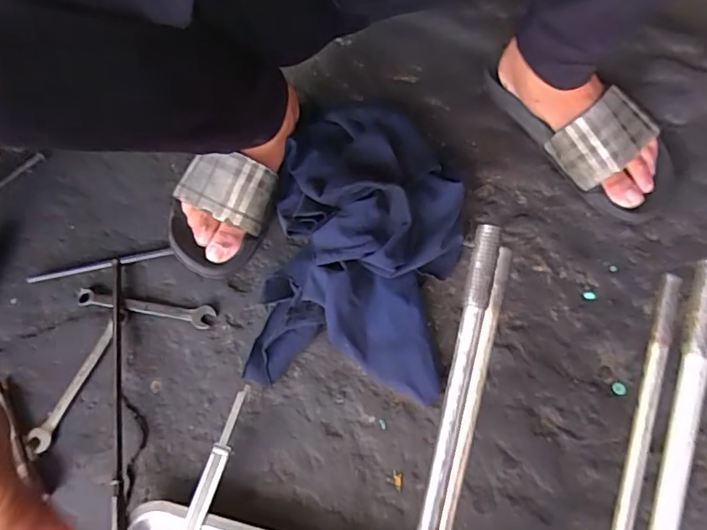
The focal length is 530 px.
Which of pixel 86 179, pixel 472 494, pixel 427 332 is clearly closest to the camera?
pixel 472 494

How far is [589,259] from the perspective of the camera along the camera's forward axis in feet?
1.955

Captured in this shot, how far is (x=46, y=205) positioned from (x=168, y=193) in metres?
0.157

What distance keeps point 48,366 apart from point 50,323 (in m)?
0.051

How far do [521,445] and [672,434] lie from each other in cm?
43.1

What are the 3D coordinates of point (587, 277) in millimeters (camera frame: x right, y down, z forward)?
(258, 13, 591)

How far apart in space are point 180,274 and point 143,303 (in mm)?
51

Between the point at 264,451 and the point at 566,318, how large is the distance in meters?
0.343

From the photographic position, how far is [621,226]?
60.5 cm

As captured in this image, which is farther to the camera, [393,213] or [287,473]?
[393,213]

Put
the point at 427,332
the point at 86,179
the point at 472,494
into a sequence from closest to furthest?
the point at 472,494, the point at 427,332, the point at 86,179

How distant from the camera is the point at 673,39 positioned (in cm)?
69.1

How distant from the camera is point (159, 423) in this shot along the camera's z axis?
0.538 meters

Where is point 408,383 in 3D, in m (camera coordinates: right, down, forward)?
(0.055, 0.118, 0.532)

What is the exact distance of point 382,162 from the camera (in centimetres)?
57.7

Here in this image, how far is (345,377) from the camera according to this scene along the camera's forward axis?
0.554 m

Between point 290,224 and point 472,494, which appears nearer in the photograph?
point 472,494

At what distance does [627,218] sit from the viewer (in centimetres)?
58.8

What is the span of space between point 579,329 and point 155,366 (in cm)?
45.1

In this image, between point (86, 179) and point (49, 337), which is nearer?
point (49, 337)

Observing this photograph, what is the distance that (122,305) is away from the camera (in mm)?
583

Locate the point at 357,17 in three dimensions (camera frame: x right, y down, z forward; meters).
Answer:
(0.004, -0.259, 0.558)

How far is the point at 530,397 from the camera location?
1.757 feet
